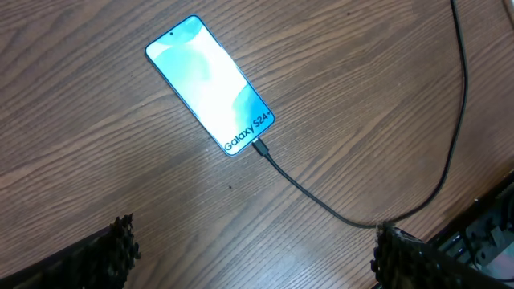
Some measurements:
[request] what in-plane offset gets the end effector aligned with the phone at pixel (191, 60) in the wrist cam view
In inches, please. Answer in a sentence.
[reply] Translate 3.0 inches left and 1.1 inches up.
